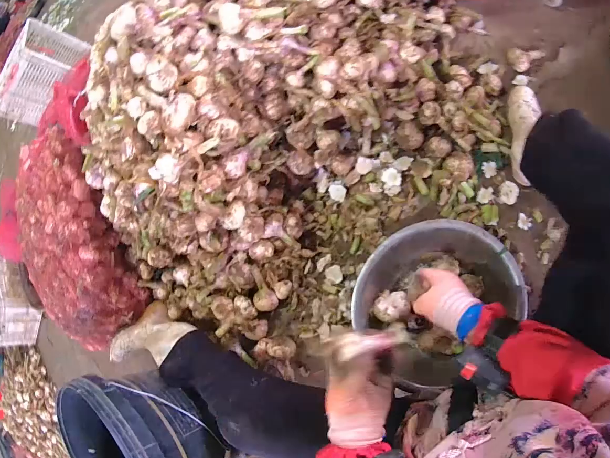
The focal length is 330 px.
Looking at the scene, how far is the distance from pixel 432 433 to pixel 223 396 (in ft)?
1.305

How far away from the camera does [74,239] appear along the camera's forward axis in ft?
2.144

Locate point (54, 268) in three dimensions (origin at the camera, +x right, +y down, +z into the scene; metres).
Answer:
(-0.658, 0.099, 0.661)

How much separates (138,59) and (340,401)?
2.015ft

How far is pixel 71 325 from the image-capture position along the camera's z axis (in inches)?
28.80

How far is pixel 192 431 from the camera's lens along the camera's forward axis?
0.539m

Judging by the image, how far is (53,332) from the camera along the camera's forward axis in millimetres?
1191

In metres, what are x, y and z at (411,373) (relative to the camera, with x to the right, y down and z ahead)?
(0.230, 0.316, 0.635)

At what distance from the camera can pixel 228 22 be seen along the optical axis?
0.482 metres

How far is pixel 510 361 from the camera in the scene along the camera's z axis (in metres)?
0.293

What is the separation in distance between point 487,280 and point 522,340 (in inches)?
12.82

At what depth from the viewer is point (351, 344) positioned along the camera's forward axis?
35.7 cm

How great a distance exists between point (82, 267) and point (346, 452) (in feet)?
2.327

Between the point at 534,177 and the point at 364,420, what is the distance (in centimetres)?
50.4

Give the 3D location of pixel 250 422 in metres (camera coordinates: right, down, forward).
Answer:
(-0.102, 0.341, 0.499)

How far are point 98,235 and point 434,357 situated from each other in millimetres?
844

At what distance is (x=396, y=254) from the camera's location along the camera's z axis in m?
0.600

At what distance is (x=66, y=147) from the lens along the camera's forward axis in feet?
2.235
